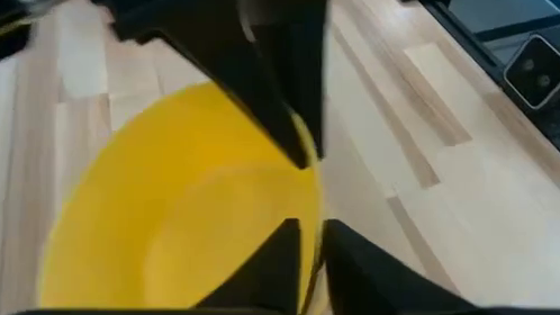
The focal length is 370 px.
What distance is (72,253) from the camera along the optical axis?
149mm

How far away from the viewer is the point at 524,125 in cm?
28.5

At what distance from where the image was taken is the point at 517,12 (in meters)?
1.911

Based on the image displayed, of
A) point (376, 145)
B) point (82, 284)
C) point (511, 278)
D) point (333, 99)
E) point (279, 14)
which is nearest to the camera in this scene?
point (279, 14)

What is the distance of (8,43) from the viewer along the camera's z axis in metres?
0.098

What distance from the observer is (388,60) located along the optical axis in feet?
1.094

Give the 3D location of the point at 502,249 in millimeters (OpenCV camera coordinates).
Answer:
(141, 58, 226)

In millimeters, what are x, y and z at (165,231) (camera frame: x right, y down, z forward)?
(-55, 36, 174)

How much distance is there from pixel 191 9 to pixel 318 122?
5.8cm

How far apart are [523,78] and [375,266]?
283 millimetres

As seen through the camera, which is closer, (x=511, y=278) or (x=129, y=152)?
(x=129, y=152)

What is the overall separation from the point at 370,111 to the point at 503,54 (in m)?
0.144

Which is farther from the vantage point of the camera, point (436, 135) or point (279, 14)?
point (436, 135)

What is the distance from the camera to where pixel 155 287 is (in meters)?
0.164

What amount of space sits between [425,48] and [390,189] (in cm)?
16.0

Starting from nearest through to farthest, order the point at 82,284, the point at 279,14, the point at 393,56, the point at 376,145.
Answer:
the point at 279,14, the point at 82,284, the point at 376,145, the point at 393,56

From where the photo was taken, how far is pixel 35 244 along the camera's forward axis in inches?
9.31

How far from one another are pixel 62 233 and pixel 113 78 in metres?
0.214

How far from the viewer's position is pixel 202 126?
168 millimetres

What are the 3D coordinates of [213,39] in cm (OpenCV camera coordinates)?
(-1.8, -3.1, 9.9)

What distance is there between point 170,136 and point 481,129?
0.237m

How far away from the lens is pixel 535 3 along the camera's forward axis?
1953 millimetres
